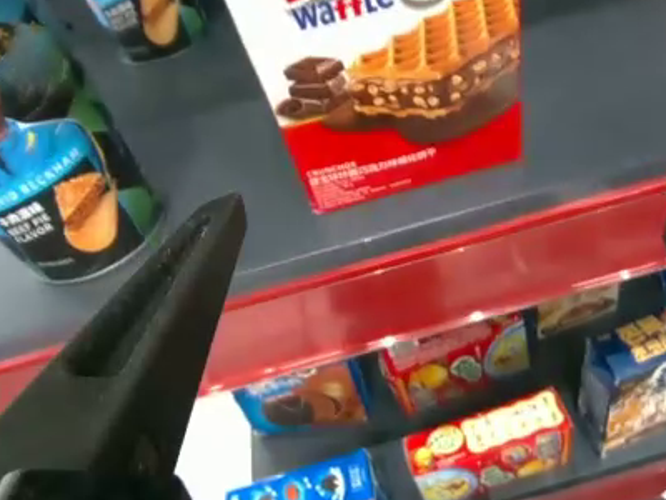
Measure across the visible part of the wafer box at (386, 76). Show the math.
Physical span ~ 9.8 cm
Endpoints: (258, 76), (520, 76)
Apparent span = 520 - 258 = 262 px
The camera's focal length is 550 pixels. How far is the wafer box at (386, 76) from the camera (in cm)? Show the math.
Distance from the camera = focal length * physical span / apparent span = 550 * 9.8 / 262 = 20.6 cm
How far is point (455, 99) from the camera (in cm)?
21.2
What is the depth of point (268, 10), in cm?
17.3
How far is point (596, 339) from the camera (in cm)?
45.2
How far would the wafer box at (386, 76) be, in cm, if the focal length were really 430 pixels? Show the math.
Distance from the camera = focal length * physical span / apparent span = 430 * 9.8 / 262 = 16.1 cm
